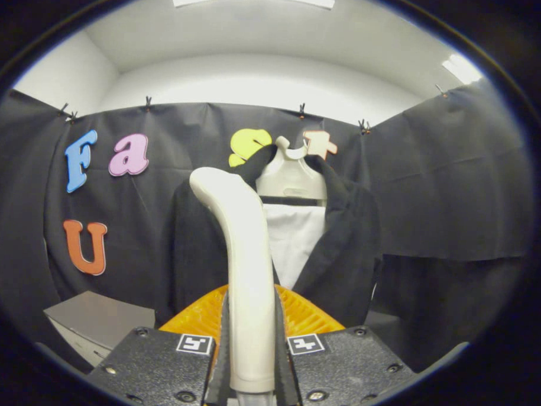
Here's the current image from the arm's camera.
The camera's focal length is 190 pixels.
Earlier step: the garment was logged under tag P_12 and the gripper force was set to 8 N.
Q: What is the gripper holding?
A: A long cream-coloured object with a bent top
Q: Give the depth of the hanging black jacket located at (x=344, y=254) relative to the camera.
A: 28.8 cm
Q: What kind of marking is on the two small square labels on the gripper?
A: Black-and-white blocky marker patterns
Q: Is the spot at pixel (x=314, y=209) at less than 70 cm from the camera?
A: yes
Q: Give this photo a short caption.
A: A gripper holds a long pale object in front of a hanging dark garment and colourful letters on black curtains.
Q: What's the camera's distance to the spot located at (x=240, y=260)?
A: 11.3 cm
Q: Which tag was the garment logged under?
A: The garment was logged under tag P_12.
